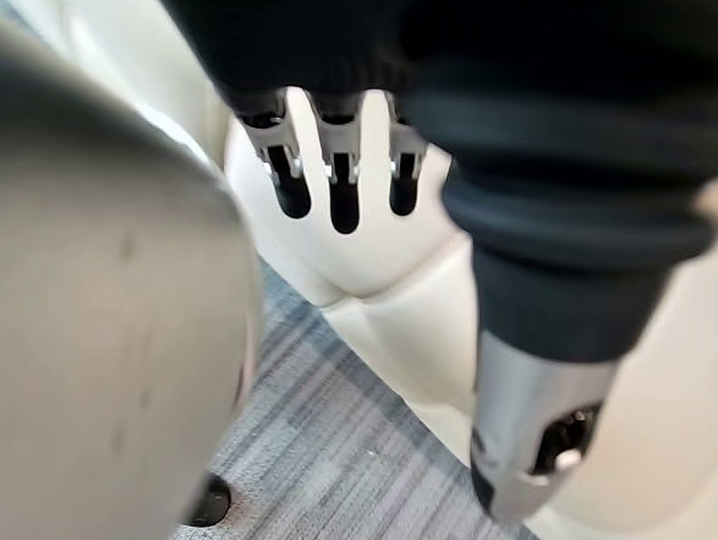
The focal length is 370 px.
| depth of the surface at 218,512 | 54 cm |
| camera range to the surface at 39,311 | 13 cm |
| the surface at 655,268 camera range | 6 cm |
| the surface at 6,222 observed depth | 13 cm |
